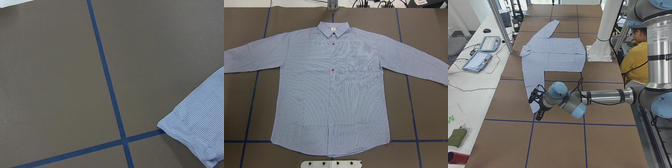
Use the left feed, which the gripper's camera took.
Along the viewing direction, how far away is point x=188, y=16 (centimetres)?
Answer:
approximately 50.0 cm
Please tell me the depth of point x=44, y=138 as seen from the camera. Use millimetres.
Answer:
approximately 413 mm
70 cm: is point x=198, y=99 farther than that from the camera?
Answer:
no
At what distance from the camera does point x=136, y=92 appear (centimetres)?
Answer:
approximately 43.5 cm
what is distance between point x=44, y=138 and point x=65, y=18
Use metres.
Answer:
approximately 0.286 m
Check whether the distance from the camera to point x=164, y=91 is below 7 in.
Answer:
no
